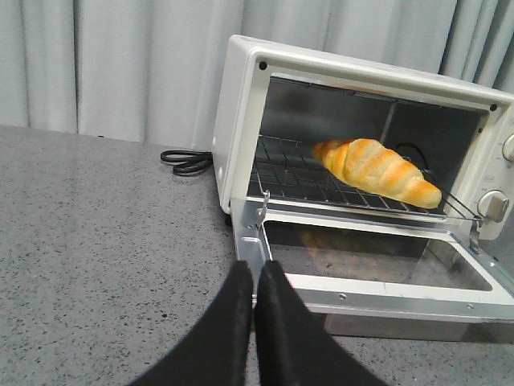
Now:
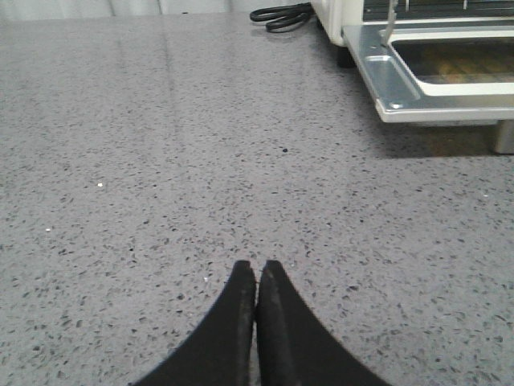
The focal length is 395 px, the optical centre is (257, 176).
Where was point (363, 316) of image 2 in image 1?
out of view
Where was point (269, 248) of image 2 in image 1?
out of view
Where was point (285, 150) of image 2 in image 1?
[164, 316]
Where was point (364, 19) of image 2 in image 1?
[248, 195]
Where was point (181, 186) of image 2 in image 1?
[64, 351]
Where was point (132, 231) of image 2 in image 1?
out of view
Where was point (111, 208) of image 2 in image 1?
out of view
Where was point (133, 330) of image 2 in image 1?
out of view
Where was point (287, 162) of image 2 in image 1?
[164, 329]
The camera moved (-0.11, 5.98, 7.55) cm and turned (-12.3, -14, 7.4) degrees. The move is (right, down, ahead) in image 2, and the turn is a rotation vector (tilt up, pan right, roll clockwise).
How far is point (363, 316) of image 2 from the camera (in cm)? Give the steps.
Same point in image 1: out of view, so can't triangulate
Estimated depth ~ 15.6 cm
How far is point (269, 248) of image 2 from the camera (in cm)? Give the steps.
Same point in image 1: out of view, so can't triangulate
Estimated depth ~ 18.8 cm
